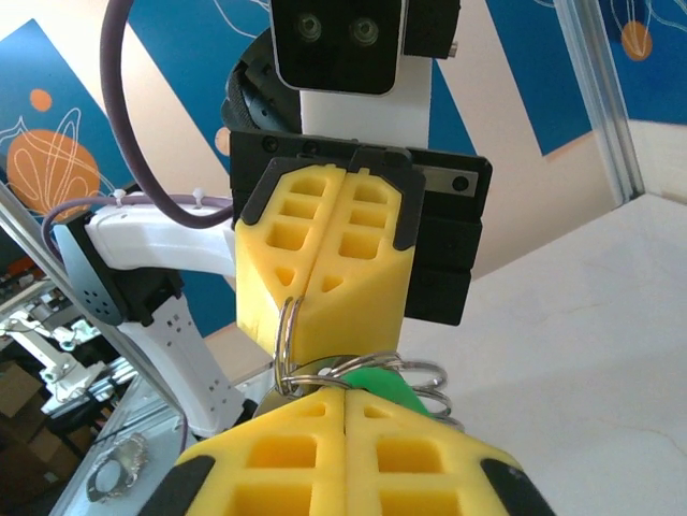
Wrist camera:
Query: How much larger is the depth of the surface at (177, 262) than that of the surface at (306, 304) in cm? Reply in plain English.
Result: The distance from the camera to the surface at (177, 262) exceeds that to the surface at (306, 304) by 25.5 cm.
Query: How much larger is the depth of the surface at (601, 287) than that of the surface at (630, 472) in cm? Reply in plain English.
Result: The distance from the camera to the surface at (601, 287) exceeds that to the surface at (630, 472) by 21.8 cm.
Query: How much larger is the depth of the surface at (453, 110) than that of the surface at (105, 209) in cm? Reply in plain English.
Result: The distance from the camera to the surface at (453, 110) exceeds that to the surface at (105, 209) by 35.7 cm.
